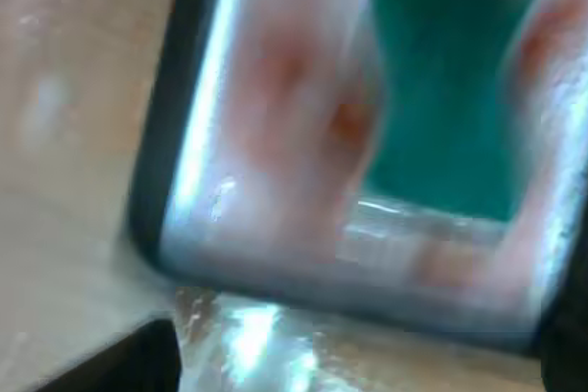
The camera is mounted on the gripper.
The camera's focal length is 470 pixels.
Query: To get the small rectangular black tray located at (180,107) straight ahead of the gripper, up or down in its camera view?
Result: up
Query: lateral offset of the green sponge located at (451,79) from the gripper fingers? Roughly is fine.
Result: right by 4 centimeters
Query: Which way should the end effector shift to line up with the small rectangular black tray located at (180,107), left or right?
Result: left
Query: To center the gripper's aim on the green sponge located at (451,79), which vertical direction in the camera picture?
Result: up
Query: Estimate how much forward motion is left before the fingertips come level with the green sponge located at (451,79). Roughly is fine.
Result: 13 centimeters
